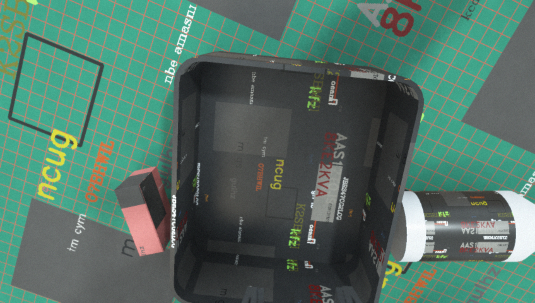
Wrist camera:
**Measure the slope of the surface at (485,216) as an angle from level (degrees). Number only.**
42

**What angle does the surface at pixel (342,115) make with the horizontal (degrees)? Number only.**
0

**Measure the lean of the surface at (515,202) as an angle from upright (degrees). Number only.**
23

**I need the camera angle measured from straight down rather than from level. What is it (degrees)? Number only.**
18

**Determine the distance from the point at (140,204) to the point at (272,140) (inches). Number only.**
5.0

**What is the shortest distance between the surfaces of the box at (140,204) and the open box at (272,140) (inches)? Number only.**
0.6

